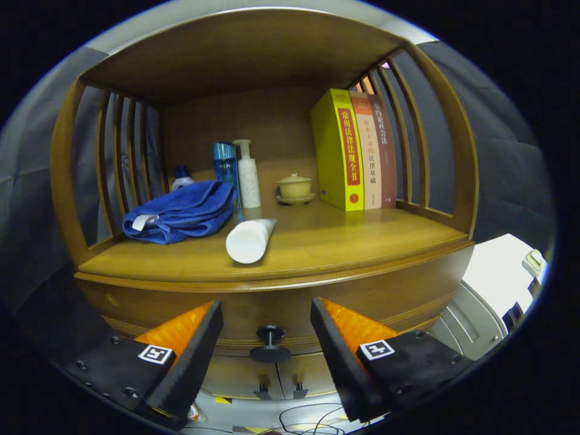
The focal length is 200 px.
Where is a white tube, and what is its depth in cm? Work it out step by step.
Pixel: (249, 236)
Opposite edges: (232, 230), (267, 244)
Size in the image = sqrt((267 - 232)^2 + (244 - 230)^2) = 38 px
Real size: about 3.4 cm
Depth = focal length * real size / size in the image = 200 * 3.4 / 38 = 17.9 cm
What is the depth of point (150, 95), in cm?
31.8
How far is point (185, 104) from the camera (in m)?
0.42
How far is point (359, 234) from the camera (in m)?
0.23
